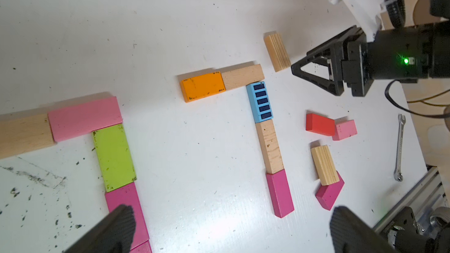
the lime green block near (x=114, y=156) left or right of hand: left
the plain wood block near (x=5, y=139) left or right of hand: left
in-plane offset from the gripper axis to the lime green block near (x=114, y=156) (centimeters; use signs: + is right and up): (-13, -6)
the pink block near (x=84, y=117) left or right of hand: left
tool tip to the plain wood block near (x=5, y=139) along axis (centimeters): 8
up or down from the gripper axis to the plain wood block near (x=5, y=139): down
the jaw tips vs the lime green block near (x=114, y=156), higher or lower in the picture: lower
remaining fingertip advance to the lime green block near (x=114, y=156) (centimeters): 10
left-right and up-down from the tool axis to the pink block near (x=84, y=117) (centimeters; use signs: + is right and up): (-15, -2)
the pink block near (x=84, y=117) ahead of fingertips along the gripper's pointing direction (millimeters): 116
